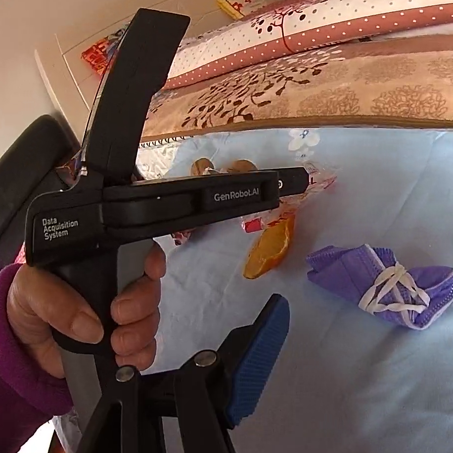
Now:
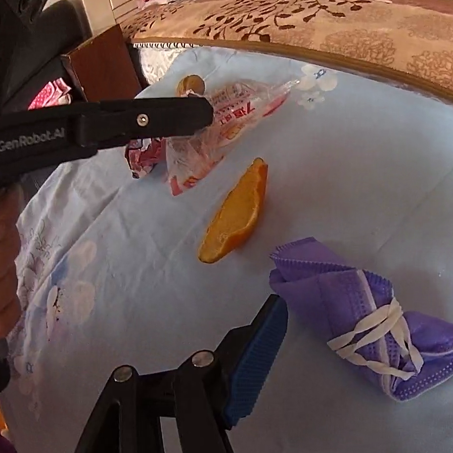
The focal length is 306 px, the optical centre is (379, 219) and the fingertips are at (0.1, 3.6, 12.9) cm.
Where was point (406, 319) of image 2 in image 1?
[409, 273]
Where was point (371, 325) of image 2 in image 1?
[384, 278]
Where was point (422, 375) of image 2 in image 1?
[431, 306]
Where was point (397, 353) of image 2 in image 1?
[408, 295]
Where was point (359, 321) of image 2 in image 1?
[376, 279]
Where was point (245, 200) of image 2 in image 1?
[276, 234]
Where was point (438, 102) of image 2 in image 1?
[400, 129]
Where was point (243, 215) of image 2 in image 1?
[277, 245]
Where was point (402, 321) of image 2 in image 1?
[407, 274]
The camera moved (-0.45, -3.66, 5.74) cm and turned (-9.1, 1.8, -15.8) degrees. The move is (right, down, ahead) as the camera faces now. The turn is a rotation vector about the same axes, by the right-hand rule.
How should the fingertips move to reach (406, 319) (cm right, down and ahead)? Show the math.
Match in image 1: (409, 273)
Lens distortion: small
Corrected for the turn = (409, 273) rotated by (9.1, -1.8, 15.8) degrees = (390, 229)
Parallax in y = 229 - 319 = -90 px
Pixels from centre = 229 - 219 = 10 px
Depth = (focal length * move down - pixels from centre * move ahead) / parallax = (306 * (-3.66) - 10 * 5.74) / (-90) = (-1119.96 - 57.4) / (-90) = -1177.36 / (-90) = 13.1 cm
Right of the camera: about 1.2 cm
Down from the camera: about 4.5 cm
From the fingertips = (right, down, depth) - fingertips = (1.2, 4.5, 13.1) - (0.1, 3.6, 12.9) = (1.1, 0.9, 0.2) cm
Between the fingers? yes
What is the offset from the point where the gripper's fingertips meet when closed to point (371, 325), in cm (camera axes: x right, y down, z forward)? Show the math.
Match in image 1: (384, 278)
Lens distortion: small
Corrected for the turn = (384, 278) rotated by (9.1, -1.8, 15.8) degrees = (365, 227)
Parallax in y = 227 - 325 = -98 px
Pixels from centre = 227 - 219 = 8 px
Depth = (focal length * move down - pixels from centre * move ahead) / parallax = (306 * (-3.66) - 8 * 5.74) / (-98) = (-1119.96 - 45.92) / (-98) = -1165.88 / (-98) = 11.9 cm
Right of the camera: about -0.3 cm
Down from the camera: about 4.3 cm
From the fingertips = (right, down, depth) - fingertips = (-0.3, 4.3, 11.9) - (0.1, 3.6, 12.9) = (-0.4, 0.7, -1.0) cm
Between the fingers? yes
